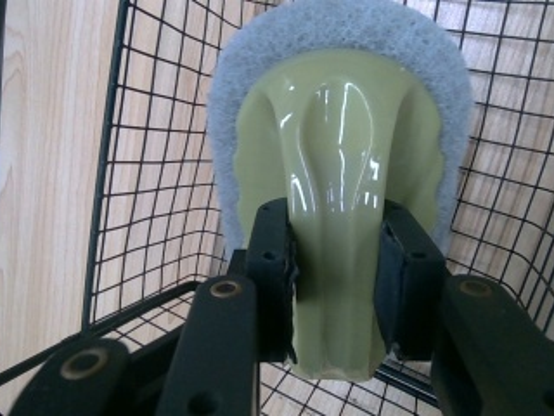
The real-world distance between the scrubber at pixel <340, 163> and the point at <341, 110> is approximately 1.2 cm.
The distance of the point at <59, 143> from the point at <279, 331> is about 24.8 cm.
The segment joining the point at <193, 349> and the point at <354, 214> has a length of 4.7 cm.
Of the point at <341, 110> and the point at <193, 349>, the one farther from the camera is the point at <341, 110>.
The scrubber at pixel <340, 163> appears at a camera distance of 8.7 cm.
